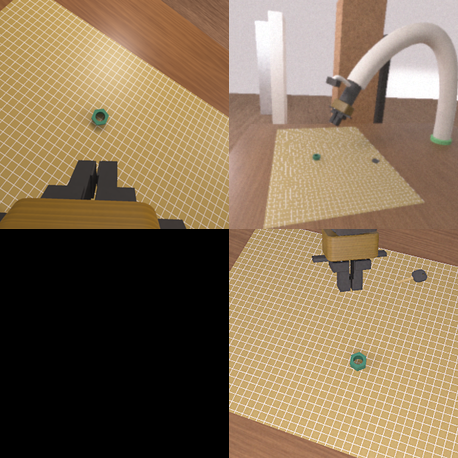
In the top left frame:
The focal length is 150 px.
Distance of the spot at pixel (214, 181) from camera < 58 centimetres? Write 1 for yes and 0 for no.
1

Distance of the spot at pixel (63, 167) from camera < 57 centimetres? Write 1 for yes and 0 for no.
1

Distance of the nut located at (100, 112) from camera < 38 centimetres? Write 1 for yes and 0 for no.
1

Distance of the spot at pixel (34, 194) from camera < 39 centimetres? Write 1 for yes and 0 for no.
1

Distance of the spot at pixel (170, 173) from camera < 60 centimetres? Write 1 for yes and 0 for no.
1

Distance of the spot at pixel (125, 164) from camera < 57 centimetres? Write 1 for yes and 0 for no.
1

